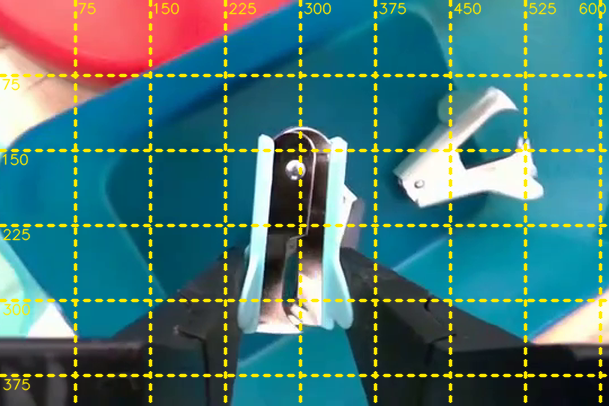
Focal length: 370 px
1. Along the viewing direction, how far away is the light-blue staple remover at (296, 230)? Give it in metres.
I'd estimate 0.094 metres.
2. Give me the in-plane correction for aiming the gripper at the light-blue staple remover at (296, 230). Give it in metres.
Jog 0.000 metres right and 0.017 metres up.
